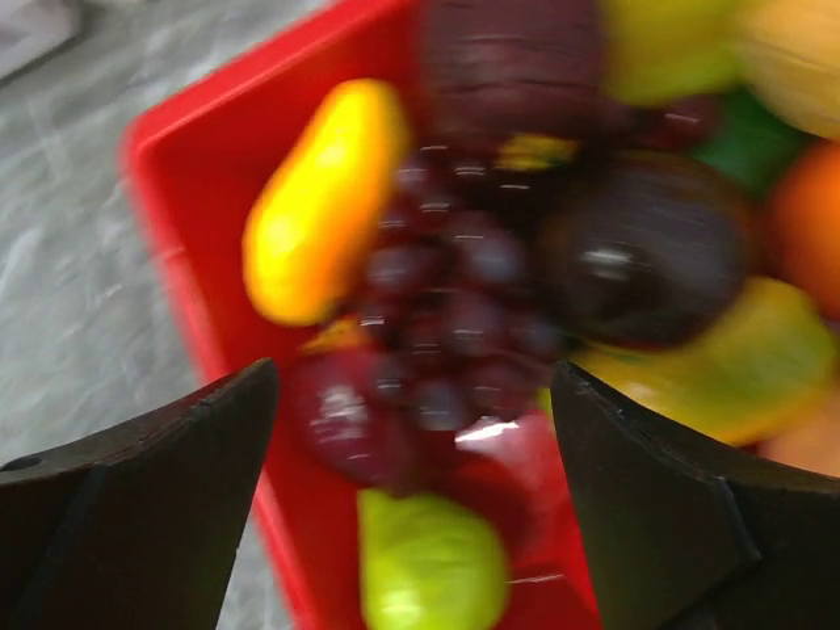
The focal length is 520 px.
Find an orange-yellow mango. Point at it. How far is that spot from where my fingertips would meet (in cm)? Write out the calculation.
Where the fingertips would meet: pixel (411, 376), depth ≈ 14.9 cm
Orange-yellow mango: pixel (322, 202), depth ≈ 21.4 cm
Ahead = object depth - fingertip depth = 21.4 - 14.9 = 6.5 cm
Right of the fingertips ≈ -3.9 cm
Down from the fingertips ≈ -6.4 cm
Straight-line distance = sqrt(ahead^2 + right^2 + down^2) = sqrt(6.5^2 + (-3.9)^2 + (-6.4)^2) = 9.9 cm
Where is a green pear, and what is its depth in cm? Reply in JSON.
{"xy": [427, 566], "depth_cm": 22.0}
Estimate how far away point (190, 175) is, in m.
0.23
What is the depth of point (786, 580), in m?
0.06
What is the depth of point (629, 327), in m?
0.15
